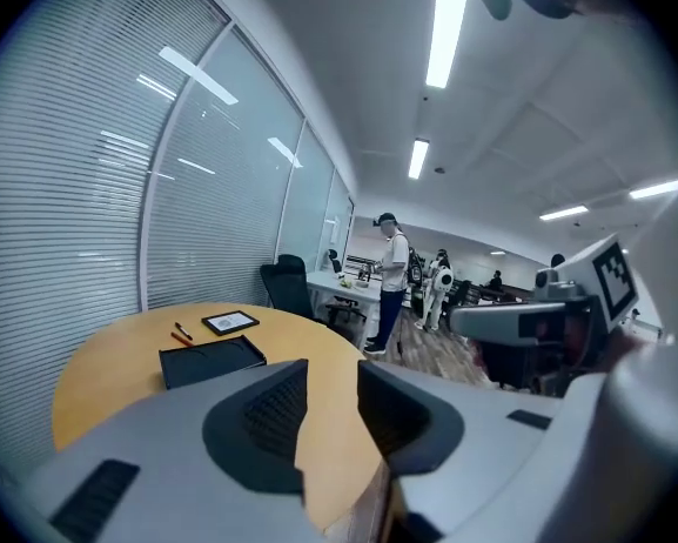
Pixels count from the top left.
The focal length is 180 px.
distance from the spot at pixel [263, 205] to the spot at pixel [460, 341] (feet):
11.8
distant one of the box seen at [213, 359], the spot at pixel [366, 166]:
spot at pixel [366, 166]
